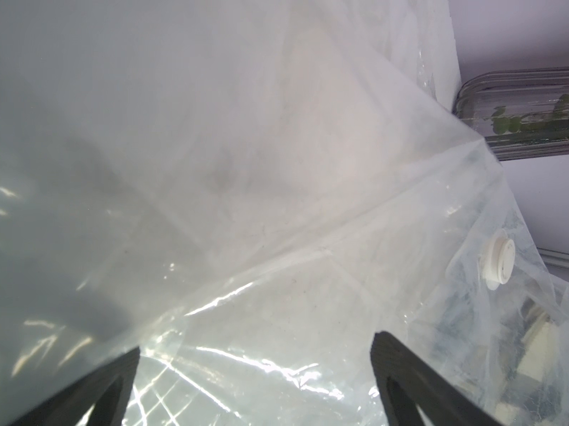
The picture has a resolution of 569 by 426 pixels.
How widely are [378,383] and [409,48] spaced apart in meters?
0.20

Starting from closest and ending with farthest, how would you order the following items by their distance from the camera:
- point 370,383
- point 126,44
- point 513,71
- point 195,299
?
point 126,44 < point 195,299 < point 370,383 < point 513,71

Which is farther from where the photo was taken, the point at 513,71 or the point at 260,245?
the point at 513,71

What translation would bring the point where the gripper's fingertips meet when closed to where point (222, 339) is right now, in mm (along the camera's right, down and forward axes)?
(-21, 10, 21)

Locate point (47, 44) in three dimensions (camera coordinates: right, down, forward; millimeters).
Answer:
(-63, -42, 56)

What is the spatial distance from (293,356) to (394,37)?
21.1cm

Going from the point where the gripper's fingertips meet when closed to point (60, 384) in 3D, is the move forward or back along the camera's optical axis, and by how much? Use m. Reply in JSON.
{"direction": "back", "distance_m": 0.023}

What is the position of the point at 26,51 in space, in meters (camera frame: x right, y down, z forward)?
(-0.067, -0.039, 0.054)

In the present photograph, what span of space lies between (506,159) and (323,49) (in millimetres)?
317

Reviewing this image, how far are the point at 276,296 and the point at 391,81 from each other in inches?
6.26

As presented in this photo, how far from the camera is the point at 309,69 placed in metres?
0.12

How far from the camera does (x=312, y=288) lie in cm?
15.8

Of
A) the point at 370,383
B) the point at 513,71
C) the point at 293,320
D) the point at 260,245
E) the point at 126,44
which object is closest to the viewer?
the point at 126,44

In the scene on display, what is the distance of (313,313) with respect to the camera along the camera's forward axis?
0.16 m

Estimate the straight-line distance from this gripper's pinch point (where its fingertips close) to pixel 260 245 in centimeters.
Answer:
4.3

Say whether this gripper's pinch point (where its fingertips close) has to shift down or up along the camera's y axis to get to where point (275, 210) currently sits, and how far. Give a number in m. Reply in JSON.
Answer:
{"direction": "up", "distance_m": 0.050}

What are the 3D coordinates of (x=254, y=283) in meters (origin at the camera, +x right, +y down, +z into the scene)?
(-0.016, 0.034, 0.124)

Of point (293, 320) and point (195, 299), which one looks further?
point (293, 320)

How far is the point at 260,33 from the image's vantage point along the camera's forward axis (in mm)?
100

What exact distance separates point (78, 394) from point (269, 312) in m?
0.09

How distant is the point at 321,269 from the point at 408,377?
0.275 feet

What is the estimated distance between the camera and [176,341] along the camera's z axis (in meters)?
0.10

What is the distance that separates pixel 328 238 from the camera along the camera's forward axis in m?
0.16

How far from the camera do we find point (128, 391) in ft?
0.28

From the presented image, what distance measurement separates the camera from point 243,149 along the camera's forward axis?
0.10 m

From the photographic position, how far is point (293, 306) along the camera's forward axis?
0.487ft

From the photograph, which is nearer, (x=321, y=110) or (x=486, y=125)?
(x=321, y=110)
